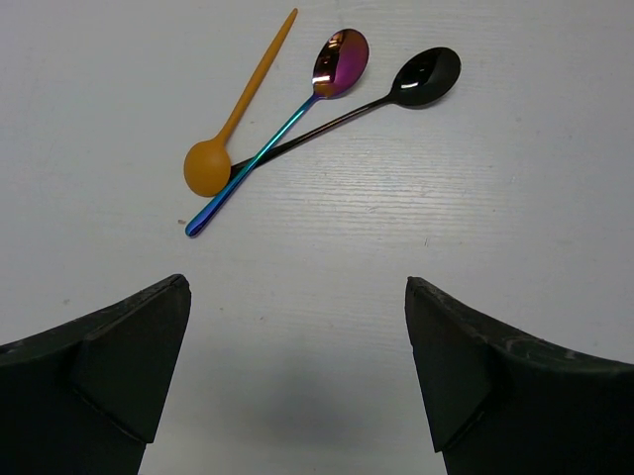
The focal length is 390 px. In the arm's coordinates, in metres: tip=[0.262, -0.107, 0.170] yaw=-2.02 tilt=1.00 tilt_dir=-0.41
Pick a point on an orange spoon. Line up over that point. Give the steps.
Orange spoon: pixel (208, 162)
Going straight down, the gripper lands at: (314, 285)
Offset right in the picture ≈ -0.085 m
Offset up in the picture ≈ 0.096 m
Picture right, in the arm's axes = (cos(yaw), sin(yaw)) = (cos(-2.02), sin(-2.02)) = (-0.434, -0.901)
Picture up, in the arm's axes = (-sin(yaw), cos(yaw)) = (0.901, -0.434)
Move = offset right · picture right + offset up · picture up = -0.085 · (-0.434, -0.901) + 0.096 · (0.901, -0.434) = (0.123, 0.035) m
New position = tip + move = (0.262, -0.107) + (0.123, 0.035) = (0.385, -0.072) m
Length of the move = √(0.123² + 0.035²) = 0.128 m
Lined up already (within 0.02 m)? 0.128 ≥ 0.02, so no
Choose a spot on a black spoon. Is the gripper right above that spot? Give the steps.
Black spoon: pixel (428, 76)
Going straight down, the gripper lands at: (314, 285)
Offset right in the picture ≈ 0.087 m
Offset up in the picture ≈ 0.158 m
Picture right, in the arm's axes = (cos(yaw), sin(yaw)) = (cos(-2.02), sin(-2.02)) = (-0.434, -0.901)
Picture up, in the arm's axes = (-sin(yaw), cos(yaw)) = (0.901, -0.434)
Move = offset right · picture right + offset up · picture up = 0.087 · (-0.434, -0.901) + 0.158 · (0.901, -0.434) = (0.105, -0.147) m
New position = tip + move = (0.262, -0.107) + (0.105, -0.147) = (0.367, -0.254) m
Length of the move = √(0.105² + (-0.147)²) = 0.181 m
Lined up (within 0.02 m)? 0.181 ≥ 0.02, so no
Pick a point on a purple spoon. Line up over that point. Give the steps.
Purple spoon: pixel (342, 59)
Going straight down, the gripper lands at: (314, 285)
Offset right in the picture ≈ 0.021 m
Offset up in the picture ≈ 0.172 m
Picture right, in the arm's axes = (cos(yaw), sin(yaw)) = (cos(-2.02), sin(-2.02)) = (-0.434, -0.901)
Picture up, in the arm's axes = (-sin(yaw), cos(yaw)) = (0.901, -0.434)
Move = offset right · picture right + offset up · picture up = 0.021 · (-0.434, -0.901) + 0.172 · (0.901, -0.434) = (0.146, -0.094) m
New position = tip + move = (0.262, -0.107) + (0.146, -0.094) = (0.408, -0.201) m
Length of the move = √(0.146² + (-0.094)²) = 0.174 m
Lined up already (within 0.02 m)? 0.174 ≥ 0.02, so no
